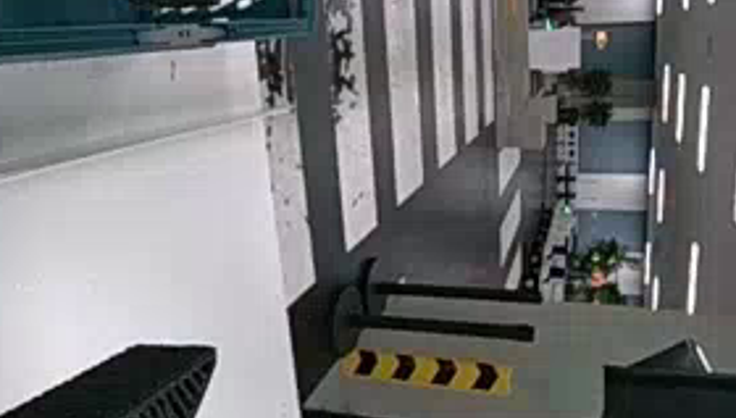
Question: Find the real distance, not the image one, between the spot at [721, 230] and the spot at [619, 1]. Measure in meters. Reply in plain English.
Answer: Straight line: 7.25 meters.

Question: The spot at [619, 1] — depth? Measure in meters. Reply in plain English.
Answer: About 11.76 meters from the camera.

Question: Which is farther away in this picture, the spot at [227, 174] or the spot at [650, 366]? Reply in plain English.
Answer: The farther one is the spot at [650, 366].

Question: Depth-wise, which is further back, the spot at [122, 206] or the spot at [621, 22]? Reply in plain English.
Answer: the spot at [621, 22]

Question: Tell me how far it is between the spot at [650, 366] and the spot at [122, 206]. Measure in meters. Reply in plain English.
Answer: About 1.75 meters.

Question: Let me know the depth of the spot at [419, 379]. Measure in meters. Reply in plain English.
Answer: The depth is 2.64 meters.

